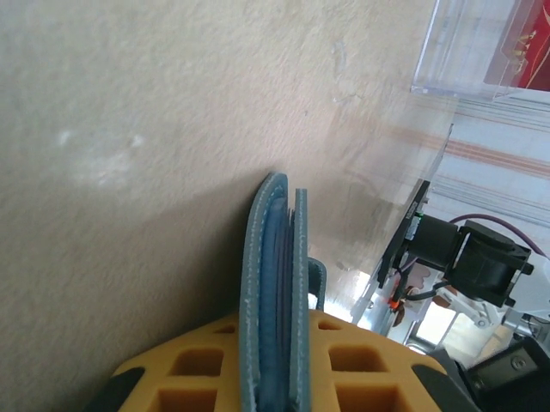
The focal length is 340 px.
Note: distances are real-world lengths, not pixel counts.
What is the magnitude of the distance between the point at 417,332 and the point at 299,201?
3.566m

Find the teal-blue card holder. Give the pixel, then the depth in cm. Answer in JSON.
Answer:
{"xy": [272, 249], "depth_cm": 7.9}

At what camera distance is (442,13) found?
0.195 metres

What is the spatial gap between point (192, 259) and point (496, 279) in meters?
0.450

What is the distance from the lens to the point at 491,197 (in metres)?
0.709

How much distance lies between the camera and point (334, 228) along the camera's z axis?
0.169 m

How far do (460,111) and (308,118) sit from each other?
26.60 inches

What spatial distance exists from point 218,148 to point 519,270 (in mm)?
457

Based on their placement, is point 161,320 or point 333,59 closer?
point 161,320

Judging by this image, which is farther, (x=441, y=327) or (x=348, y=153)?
(x=441, y=327)

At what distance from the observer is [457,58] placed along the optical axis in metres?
0.206

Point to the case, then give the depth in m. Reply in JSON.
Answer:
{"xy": [464, 52], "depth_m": 0.204}

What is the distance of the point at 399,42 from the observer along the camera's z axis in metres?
0.154

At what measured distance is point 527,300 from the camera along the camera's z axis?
39.1cm

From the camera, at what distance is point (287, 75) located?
82mm

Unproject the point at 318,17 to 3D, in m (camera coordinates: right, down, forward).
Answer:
(0.012, -0.047, 0.085)

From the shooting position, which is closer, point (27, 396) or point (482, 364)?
point (27, 396)

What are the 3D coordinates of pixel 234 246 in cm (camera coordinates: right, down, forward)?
(-1.0, 1.1, 8.9)

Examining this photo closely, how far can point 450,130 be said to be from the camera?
65.2cm
